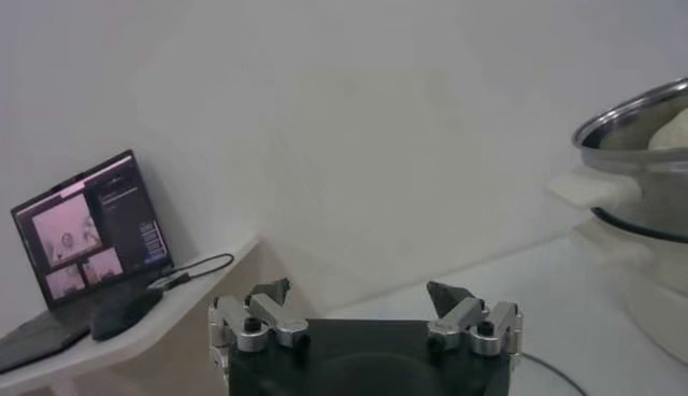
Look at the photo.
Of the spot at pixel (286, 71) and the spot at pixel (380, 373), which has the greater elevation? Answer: the spot at pixel (286, 71)
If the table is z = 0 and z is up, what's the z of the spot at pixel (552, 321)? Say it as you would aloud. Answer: zero centimetres
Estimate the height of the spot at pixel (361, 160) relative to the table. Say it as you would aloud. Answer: twenty-five centimetres
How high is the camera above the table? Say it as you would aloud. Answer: thirty-three centimetres
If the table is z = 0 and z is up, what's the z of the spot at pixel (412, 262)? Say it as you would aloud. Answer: four centimetres
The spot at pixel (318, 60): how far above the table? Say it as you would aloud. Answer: forty-four centimetres
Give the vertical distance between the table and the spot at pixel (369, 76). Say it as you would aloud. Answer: thirty-eight centimetres
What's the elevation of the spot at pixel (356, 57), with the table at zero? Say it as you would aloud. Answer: forty-two centimetres
